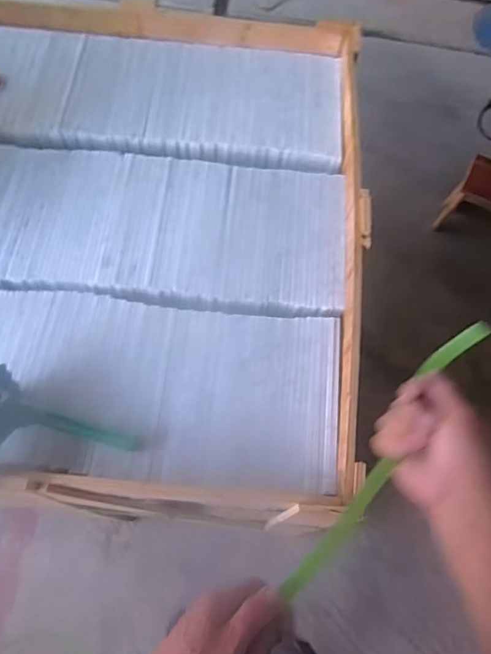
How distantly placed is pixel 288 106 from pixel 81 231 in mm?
540

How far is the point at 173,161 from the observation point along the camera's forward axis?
1.022 meters

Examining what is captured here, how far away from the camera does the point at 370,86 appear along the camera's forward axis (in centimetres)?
237.6

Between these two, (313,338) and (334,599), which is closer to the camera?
(313,338)

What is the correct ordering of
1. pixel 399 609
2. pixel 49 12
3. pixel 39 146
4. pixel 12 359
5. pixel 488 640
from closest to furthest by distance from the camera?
pixel 488 640
pixel 12 359
pixel 39 146
pixel 49 12
pixel 399 609

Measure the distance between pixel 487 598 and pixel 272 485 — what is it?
0.396 meters

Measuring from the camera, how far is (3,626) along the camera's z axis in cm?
132.0

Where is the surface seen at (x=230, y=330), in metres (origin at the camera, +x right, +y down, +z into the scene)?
(-0.026, 0.007, 0.857)

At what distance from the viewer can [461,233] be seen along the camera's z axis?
188.7 centimetres

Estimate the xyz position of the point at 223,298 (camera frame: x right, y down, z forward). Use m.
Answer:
(-0.041, -0.051, 0.899)

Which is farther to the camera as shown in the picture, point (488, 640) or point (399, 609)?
point (399, 609)

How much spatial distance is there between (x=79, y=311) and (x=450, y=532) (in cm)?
68.6

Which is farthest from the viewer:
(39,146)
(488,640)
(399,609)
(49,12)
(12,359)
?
(399,609)

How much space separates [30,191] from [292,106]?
592mm

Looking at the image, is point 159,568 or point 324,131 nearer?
point 324,131

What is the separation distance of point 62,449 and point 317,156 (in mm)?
773

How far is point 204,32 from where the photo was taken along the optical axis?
1172mm

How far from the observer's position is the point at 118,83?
3.680 ft

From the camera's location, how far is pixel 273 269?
0.918 m

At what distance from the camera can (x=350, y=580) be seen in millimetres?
1378

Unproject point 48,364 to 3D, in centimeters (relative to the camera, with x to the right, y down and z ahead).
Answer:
(-33.4, 6.4, 81.6)

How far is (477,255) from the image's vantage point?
187.5cm

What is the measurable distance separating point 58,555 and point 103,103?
3.962 ft
